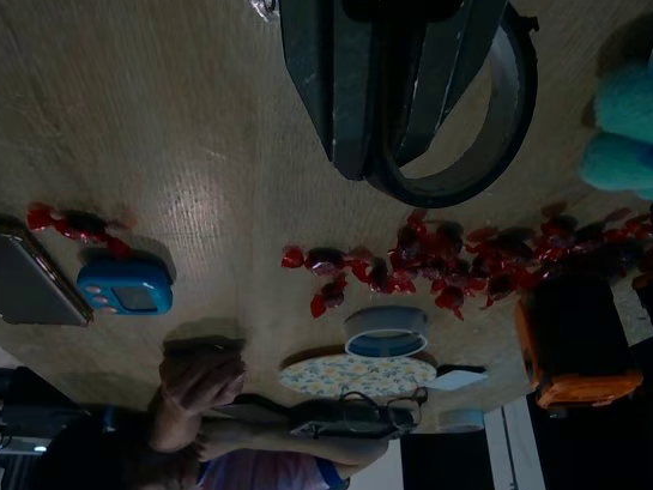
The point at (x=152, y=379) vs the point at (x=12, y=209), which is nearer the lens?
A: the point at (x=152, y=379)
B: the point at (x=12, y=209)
B: the point at (x=12, y=209)

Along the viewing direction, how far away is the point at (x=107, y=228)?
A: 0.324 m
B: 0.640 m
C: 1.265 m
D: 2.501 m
A: 0.324 m

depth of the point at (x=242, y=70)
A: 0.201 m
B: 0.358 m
A: 0.201 m

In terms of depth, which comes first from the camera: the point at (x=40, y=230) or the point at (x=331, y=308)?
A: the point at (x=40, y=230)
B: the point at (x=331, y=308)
A: the point at (x=40, y=230)

